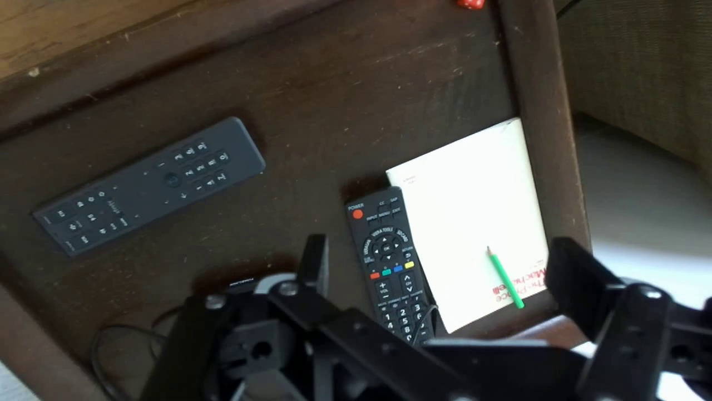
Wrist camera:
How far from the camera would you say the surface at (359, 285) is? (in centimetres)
Roughly 40.2 cm.

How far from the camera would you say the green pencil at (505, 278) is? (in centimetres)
Roughly 40.7 cm.

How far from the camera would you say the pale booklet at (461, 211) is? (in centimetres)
Roughly 38.5 cm.

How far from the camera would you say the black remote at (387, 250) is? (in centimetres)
Roughly 36.9 cm.

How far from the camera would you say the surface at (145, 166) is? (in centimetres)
Roughly 30.5 cm.

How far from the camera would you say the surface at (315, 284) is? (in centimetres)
Roughly 12.3 cm.

